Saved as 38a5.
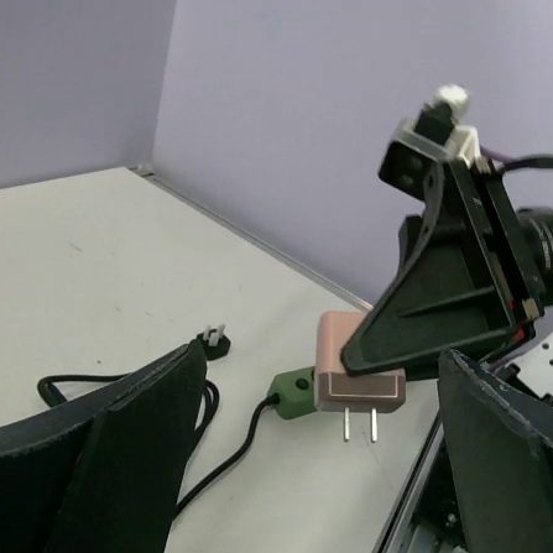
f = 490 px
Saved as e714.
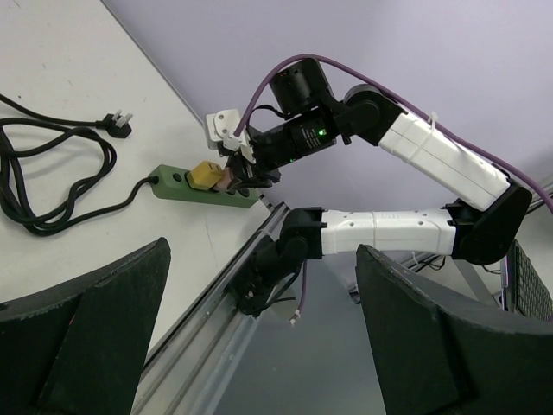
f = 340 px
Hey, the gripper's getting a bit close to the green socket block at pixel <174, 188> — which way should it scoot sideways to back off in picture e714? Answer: Right.
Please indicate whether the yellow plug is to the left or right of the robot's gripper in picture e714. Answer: Left.
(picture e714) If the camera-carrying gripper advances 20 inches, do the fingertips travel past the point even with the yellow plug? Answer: Yes.
